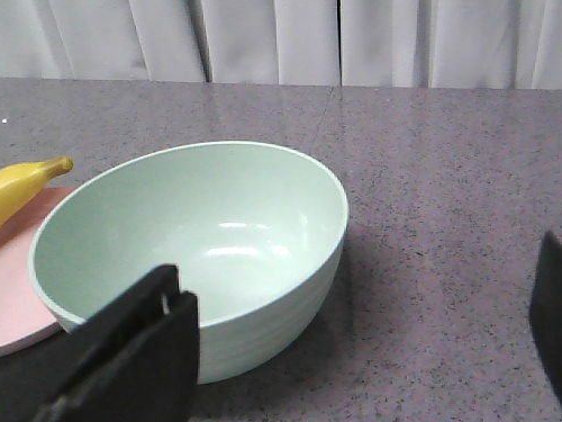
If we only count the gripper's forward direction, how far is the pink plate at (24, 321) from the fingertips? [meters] Estimated 0.240 m.
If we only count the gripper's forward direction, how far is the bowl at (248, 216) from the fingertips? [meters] Estimated 0.309 m.
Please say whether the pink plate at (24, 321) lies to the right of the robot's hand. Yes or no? no
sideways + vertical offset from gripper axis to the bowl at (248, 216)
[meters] It's 0.088 m left and 0.142 m down.
